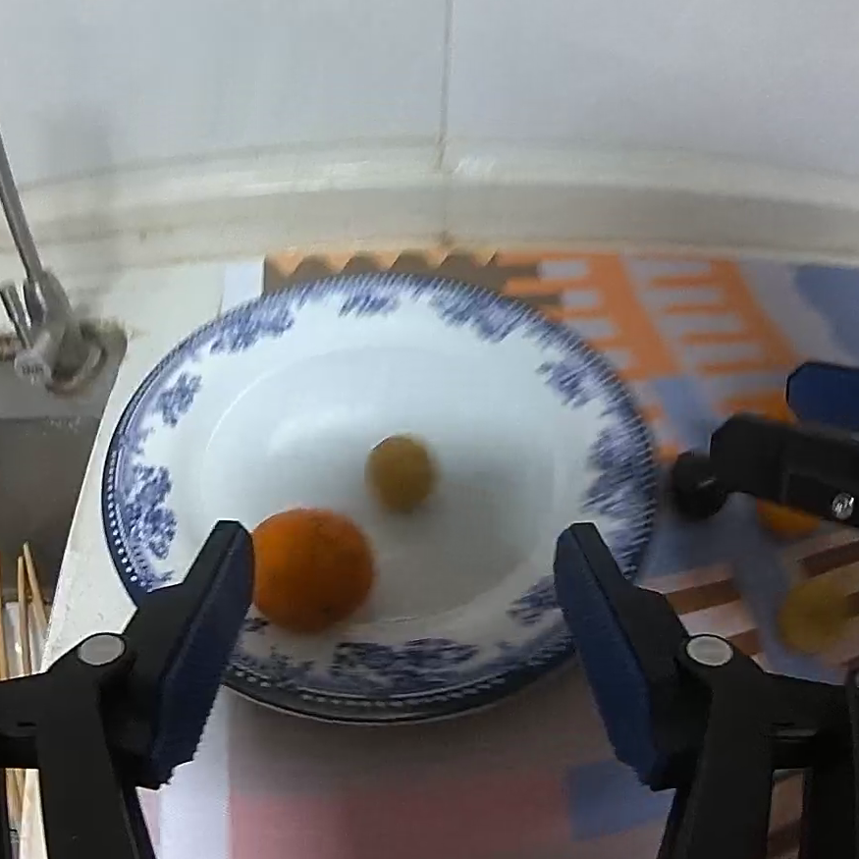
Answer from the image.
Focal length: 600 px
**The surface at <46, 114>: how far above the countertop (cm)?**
About 10.3 centimetres.

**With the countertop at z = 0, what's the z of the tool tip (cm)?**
About 7.6 centimetres.

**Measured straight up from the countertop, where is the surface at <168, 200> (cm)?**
About 3.9 centimetres.

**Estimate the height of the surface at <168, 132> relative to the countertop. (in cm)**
About 7.7 centimetres.

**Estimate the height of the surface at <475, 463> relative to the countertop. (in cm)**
About 0.0 centimetres.

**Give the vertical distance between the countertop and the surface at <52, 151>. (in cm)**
About 7.9 centimetres.

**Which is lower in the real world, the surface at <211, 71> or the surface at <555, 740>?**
The surface at <555, 740>.

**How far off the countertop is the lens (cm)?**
About 19.1 centimetres.

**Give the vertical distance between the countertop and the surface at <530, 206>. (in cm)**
About 2.2 centimetres.

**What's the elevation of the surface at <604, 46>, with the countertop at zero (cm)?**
About 12.3 centimetres.

